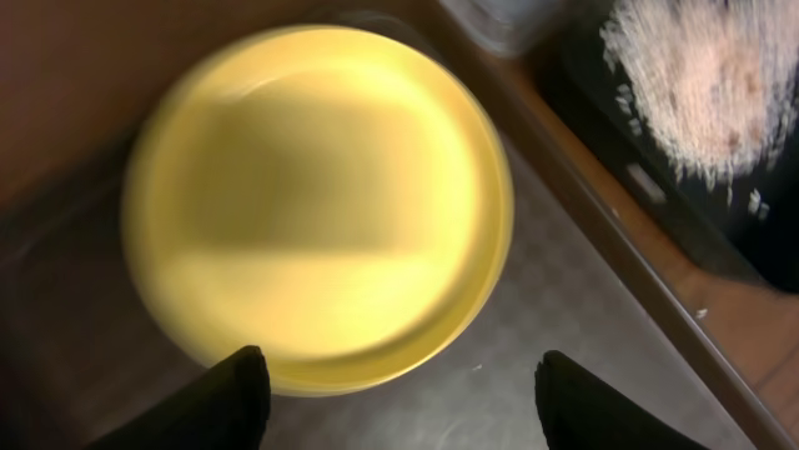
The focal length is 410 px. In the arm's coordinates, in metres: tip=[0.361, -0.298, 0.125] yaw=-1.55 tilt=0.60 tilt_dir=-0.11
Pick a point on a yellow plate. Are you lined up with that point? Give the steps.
Yellow plate: pixel (317, 211)
Going straight down, the gripper lands at: (378, 321)
Gap right in the picture ≈ -0.034 m
Gap up in the picture ≈ 0.058 m
Picture right, in the arm's axes = (cos(yaw), sin(yaw)) = (cos(-1.55), sin(-1.55)) = (0.021, -1.000)
Picture up, in the arm's axes = (-sin(yaw), cos(yaw)) = (1.000, 0.021)
Move = gap right × picture right + gap up × picture up = -0.034 × (0.021, -1.000) + 0.058 × (1.000, 0.021) = (0.057, 0.035) m
Goal = tip + move = (0.361, -0.298) + (0.057, 0.035) = (0.418, -0.263) m
Distance to move = √(0.057² + 0.035²) = 0.067 m
Lined up (within 0.02 m)? 0.067 ≥ 0.02, so no
